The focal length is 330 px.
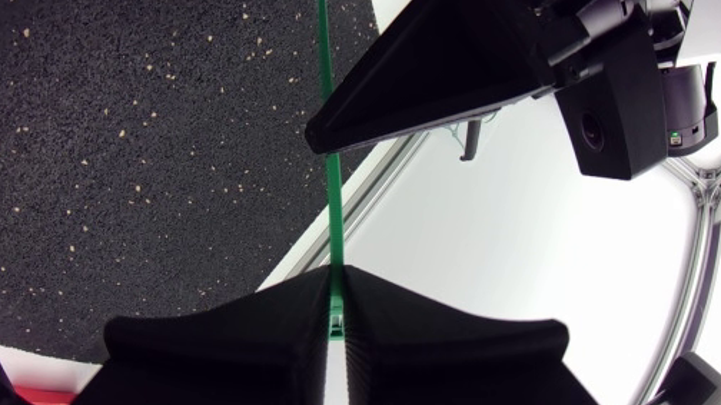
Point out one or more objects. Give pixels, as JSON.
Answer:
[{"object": "green cable tie", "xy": [336, 219]}]

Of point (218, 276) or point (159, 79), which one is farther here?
point (218, 276)

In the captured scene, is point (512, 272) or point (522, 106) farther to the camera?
point (522, 106)

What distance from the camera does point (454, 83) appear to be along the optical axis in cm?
10.3

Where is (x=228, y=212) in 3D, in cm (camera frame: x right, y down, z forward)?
(-15.8, 1.3, 36.7)

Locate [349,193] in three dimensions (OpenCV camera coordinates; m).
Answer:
(-0.021, -0.016, 0.625)

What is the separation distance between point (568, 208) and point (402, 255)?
367 mm

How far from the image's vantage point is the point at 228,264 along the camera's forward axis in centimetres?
41.7

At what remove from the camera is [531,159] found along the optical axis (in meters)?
0.643

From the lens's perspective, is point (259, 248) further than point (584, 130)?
Yes

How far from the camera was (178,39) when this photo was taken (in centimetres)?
20.8

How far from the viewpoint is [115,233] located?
0.248 metres

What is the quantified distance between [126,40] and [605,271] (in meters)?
0.793

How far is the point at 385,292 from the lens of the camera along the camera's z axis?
75 millimetres

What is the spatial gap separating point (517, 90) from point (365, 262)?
0.571 metres

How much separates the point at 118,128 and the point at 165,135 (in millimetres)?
48

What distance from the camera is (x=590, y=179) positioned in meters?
0.592

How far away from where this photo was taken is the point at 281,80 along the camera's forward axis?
1.070 feet
